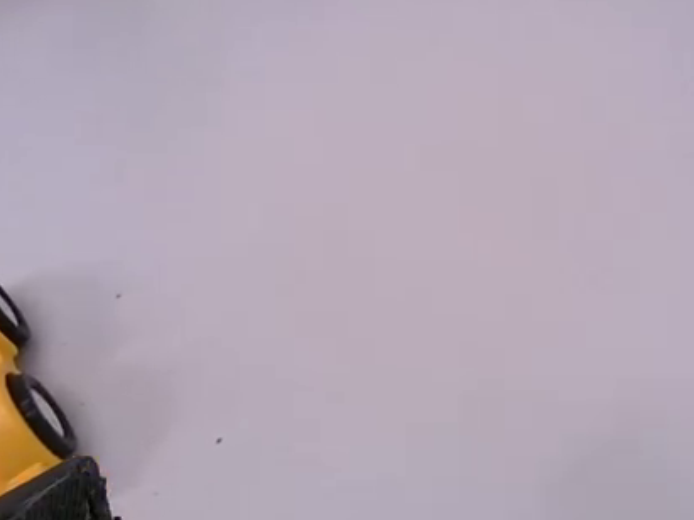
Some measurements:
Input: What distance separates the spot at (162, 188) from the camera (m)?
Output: From the viewpoint of this photo, the spot at (162, 188) is 0.267 meters away.
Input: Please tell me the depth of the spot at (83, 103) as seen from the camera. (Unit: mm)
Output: From the viewpoint of this photo, the spot at (83, 103) is 313 millimeters away.
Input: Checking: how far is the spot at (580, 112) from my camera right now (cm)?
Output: Looking through the camera, the spot at (580, 112) is about 25.3 centimeters away.
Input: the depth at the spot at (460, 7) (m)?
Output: The spot at (460, 7) lies at roughly 0.312 meters from the camera.
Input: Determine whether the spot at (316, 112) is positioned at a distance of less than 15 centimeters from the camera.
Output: No.
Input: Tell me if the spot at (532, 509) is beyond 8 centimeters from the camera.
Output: Yes.
